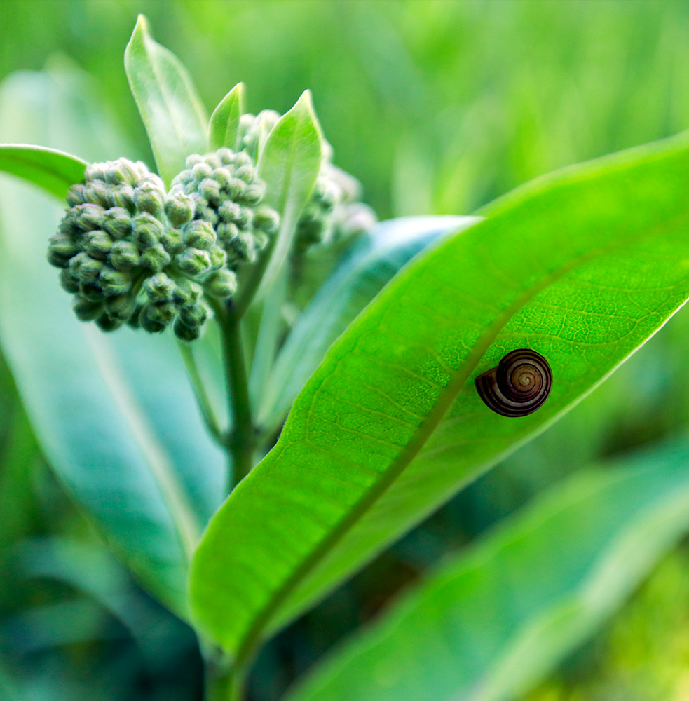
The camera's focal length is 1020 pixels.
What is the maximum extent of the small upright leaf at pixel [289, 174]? About 5.3 centimeters
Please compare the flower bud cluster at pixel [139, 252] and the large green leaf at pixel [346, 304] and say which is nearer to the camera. The flower bud cluster
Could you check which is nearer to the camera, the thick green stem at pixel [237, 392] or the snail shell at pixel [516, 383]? The snail shell
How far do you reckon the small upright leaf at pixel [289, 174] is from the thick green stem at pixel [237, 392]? About 6.3 centimeters
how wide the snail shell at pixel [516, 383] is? About 1.8 centimeters
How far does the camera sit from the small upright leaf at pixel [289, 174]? About 26.7 centimeters
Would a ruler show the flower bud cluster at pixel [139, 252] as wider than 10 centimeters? No
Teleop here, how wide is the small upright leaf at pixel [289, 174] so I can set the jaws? About 1.5 centimeters
